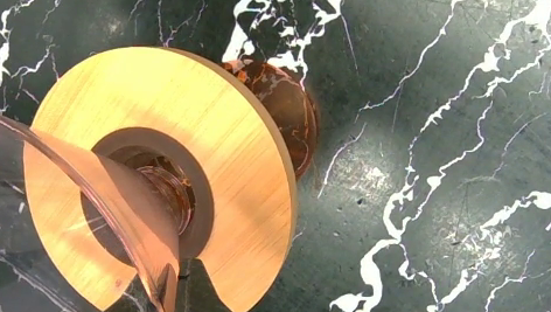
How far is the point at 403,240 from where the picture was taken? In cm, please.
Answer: 32.1cm
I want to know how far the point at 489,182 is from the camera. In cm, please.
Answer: 30.2cm
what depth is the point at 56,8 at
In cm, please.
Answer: 34.6cm
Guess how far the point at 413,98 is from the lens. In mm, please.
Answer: 303mm
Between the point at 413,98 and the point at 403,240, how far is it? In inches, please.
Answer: 3.3in
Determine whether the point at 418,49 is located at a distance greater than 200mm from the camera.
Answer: Yes
